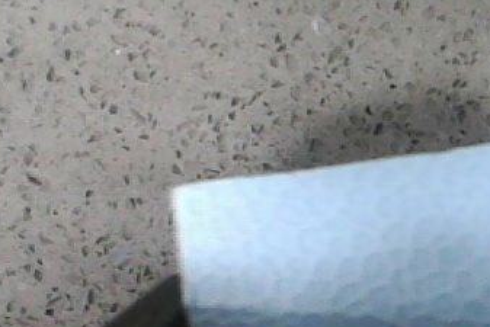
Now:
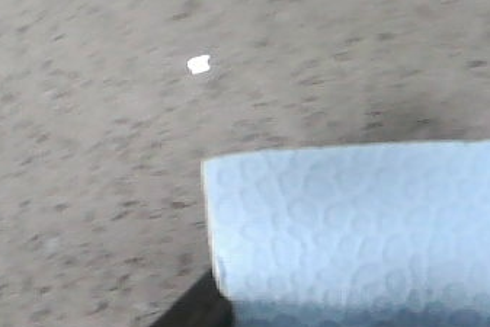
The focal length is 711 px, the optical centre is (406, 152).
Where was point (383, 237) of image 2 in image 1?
moved
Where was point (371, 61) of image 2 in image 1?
out of view
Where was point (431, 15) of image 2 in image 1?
out of view
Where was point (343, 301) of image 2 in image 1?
moved
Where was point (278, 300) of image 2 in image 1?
moved
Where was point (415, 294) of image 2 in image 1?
moved
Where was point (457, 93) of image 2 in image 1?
out of view
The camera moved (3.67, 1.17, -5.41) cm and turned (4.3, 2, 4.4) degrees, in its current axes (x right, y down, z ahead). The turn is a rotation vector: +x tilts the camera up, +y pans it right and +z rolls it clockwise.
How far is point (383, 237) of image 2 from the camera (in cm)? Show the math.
In image 1: it moved, so can't triangulate
Depth ≈ 10.3 cm
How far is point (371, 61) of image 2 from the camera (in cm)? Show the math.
In image 1: out of view, so can't triangulate
Depth ≈ 22.5 cm
